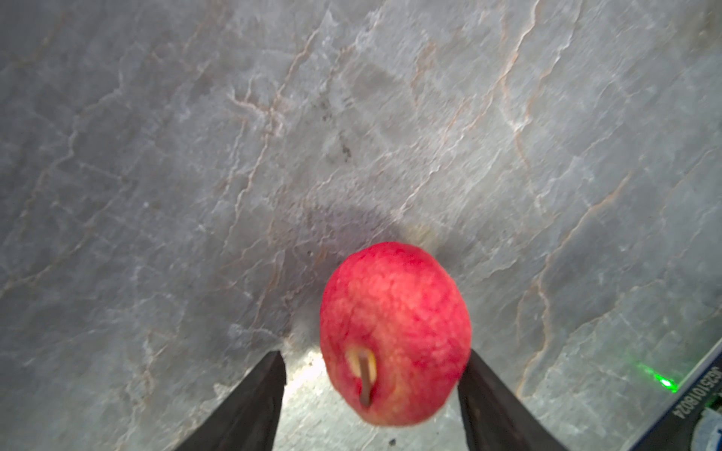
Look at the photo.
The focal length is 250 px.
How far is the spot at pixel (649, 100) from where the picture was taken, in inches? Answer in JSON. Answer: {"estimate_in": 5.4}
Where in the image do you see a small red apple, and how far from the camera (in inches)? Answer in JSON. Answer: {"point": [394, 332], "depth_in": 2.8}
